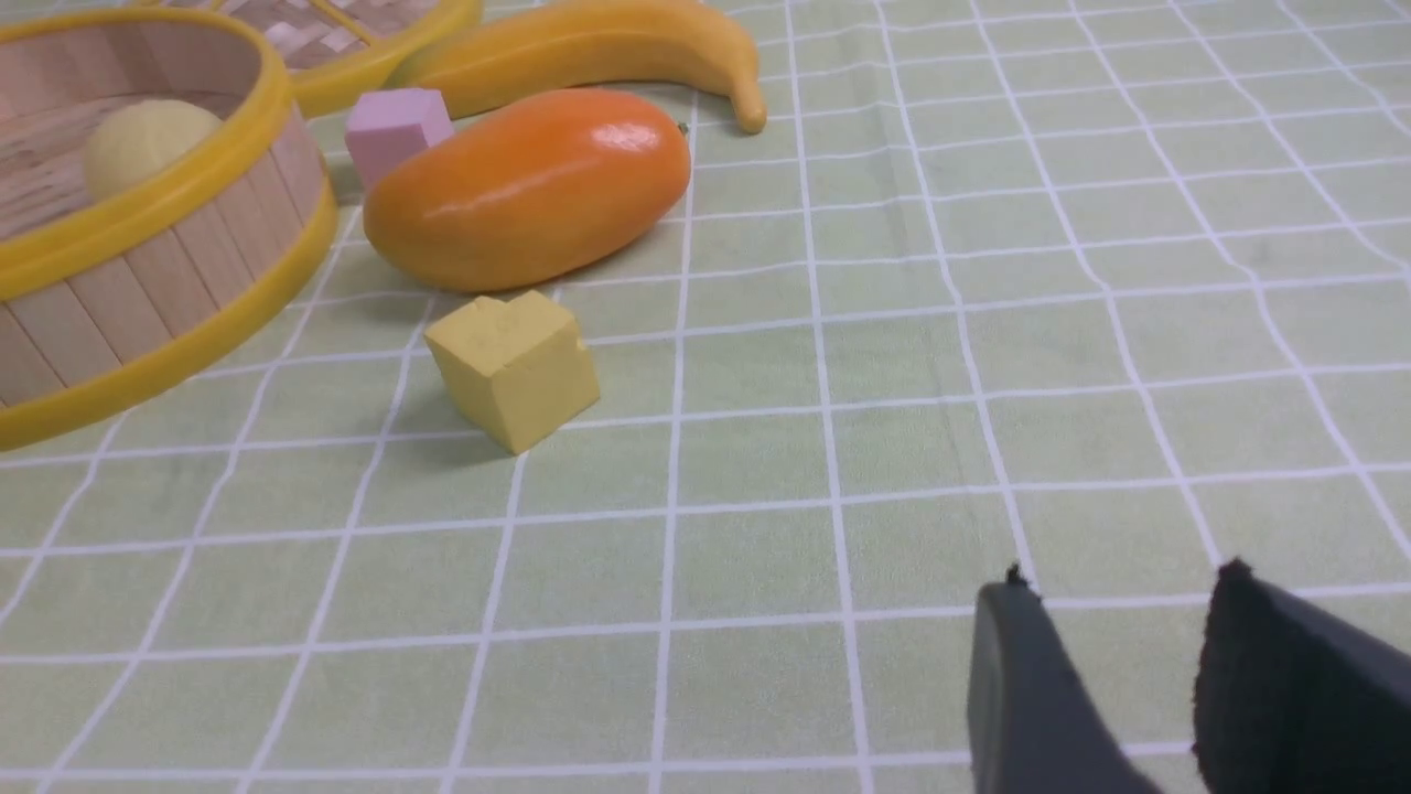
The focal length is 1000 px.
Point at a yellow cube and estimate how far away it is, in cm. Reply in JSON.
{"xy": [507, 345], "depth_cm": 30.8}
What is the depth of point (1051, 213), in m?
0.387
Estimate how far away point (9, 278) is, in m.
0.314
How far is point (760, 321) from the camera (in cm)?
35.8
